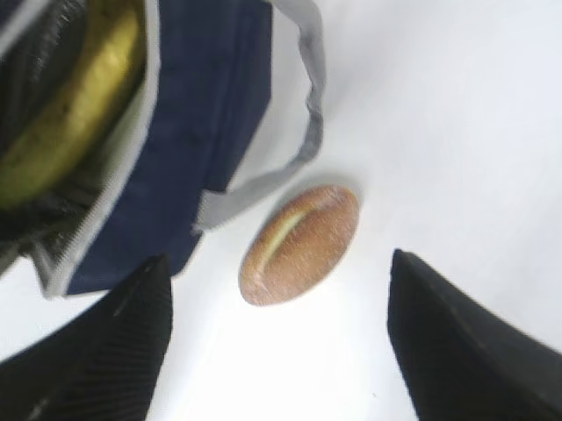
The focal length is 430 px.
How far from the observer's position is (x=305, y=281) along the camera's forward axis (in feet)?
1.011

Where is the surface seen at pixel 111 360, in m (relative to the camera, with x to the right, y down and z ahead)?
(-0.032, 0.031, 0.081)

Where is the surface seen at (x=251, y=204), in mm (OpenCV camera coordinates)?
(-27, 9, 365)

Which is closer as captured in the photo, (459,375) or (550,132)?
(459,375)

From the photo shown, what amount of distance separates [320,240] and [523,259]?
189mm

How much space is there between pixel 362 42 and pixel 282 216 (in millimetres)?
173

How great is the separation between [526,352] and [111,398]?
0.074 meters

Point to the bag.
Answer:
(203, 105)

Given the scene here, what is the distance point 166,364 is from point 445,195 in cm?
27.9

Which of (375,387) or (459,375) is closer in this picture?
(459,375)

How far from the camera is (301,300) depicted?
369 mm

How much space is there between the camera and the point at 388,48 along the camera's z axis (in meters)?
0.375

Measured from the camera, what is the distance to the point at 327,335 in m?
0.368

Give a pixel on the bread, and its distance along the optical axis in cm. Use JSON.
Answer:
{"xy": [302, 237], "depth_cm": 30.6}

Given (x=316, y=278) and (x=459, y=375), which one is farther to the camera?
(x=316, y=278)

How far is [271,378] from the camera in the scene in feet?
1.205

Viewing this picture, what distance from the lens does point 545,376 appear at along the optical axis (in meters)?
0.065

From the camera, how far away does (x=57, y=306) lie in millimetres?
370

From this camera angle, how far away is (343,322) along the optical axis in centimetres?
36.8
